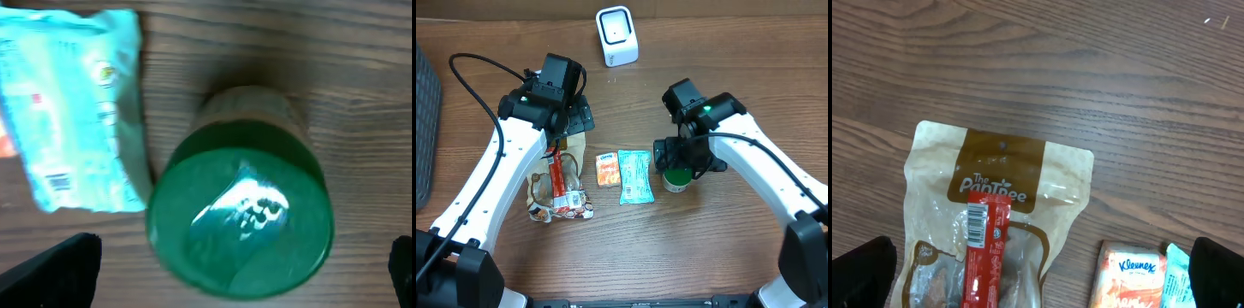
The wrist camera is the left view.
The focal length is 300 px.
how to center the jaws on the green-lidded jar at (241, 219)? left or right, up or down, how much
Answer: 0.002 meters left; 0.007 meters up.
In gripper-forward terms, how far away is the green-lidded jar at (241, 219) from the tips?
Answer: 0.006 meters.
